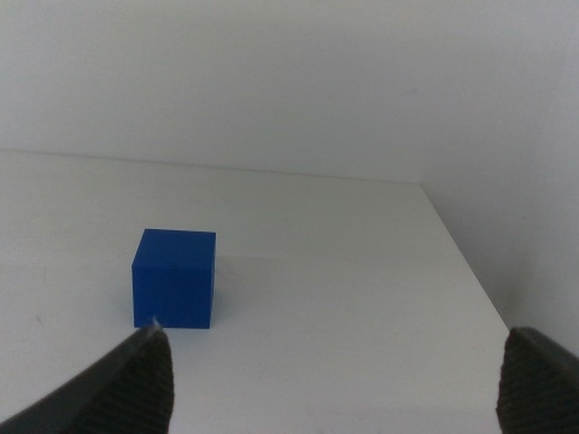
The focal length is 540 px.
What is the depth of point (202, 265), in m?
0.37
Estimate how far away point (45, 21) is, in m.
0.57
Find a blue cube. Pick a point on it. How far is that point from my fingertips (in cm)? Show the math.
Where the fingertips would meet: pixel (336, 366), depth ≈ 11.9 cm
Blue cube: pixel (173, 265), depth ≈ 36.2 cm
Forward = object depth - fingertip depth = 36.2 - 11.9 = 24.3 cm
Right of the fingertips ≈ -9.4 cm
Down from the fingertips ≈ -0.1 cm
Total distance = √(forward² + right² + down²) = √(24.3² + (-9.4)² + (-0.1)²) = 26.1 cm
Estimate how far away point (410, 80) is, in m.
0.61
